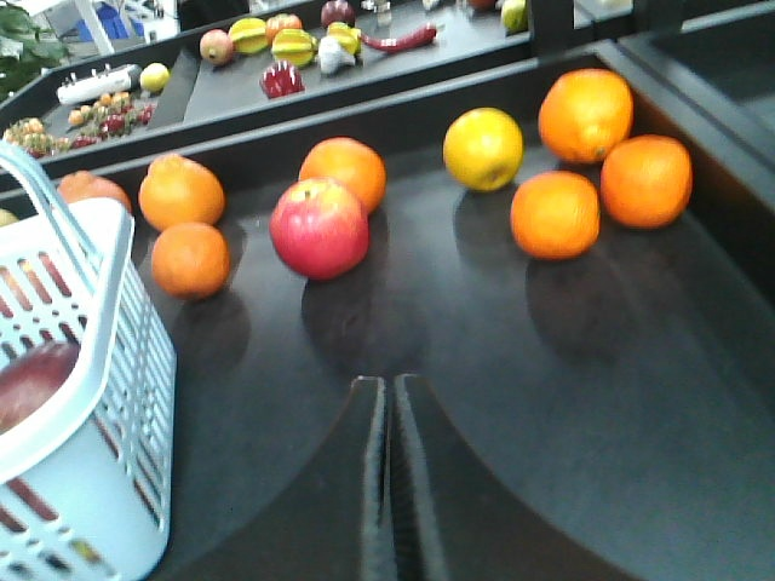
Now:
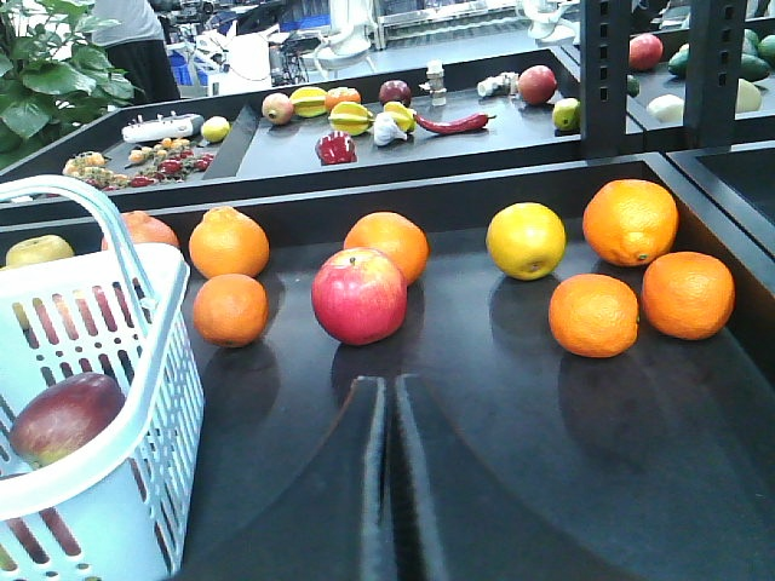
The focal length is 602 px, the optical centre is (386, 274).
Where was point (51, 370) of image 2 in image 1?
[11, 345]
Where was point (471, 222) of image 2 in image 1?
[426, 138]
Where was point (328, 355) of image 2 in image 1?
[296, 294]
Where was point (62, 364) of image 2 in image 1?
[22, 337]
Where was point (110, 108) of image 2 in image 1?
[43, 71]
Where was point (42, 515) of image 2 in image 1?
[10, 485]
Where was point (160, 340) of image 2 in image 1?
[107, 299]
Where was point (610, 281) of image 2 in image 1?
[569, 179]
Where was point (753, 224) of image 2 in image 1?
[707, 102]
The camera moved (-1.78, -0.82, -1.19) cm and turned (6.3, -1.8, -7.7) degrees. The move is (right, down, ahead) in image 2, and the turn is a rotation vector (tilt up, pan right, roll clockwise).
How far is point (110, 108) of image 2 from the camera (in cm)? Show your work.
Match in image 1: (43, 71)
Lens distortion: small
With the camera's turn undone = (43, 71) rotated by (-6.3, 1.8, 7.7) degrees = (103, 105)
Parallax in x = 103 - 110 = -7 px, too small to triangulate
Depth ≈ 228.1 cm
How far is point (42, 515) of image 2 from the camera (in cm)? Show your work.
Match in image 1: (10, 485)
Lens distortion: small
With the camera's turn undone = (10, 485) rotated by (-6.3, 1.8, 7.7) degrees = (-9, 504)
Parallax in x = -9 - 42 = -51 px
Pixels from centre = -9 - 386 = -395 px
Depth = (focal length * move right - pixels from centre * move ahead) / parallax = (602 * (-1.78) - (-395) * (-1.19)) / (-51) = (-1071.56 - 470.05) / (-51) = -1541.61 / (-51) = 30.2 cm
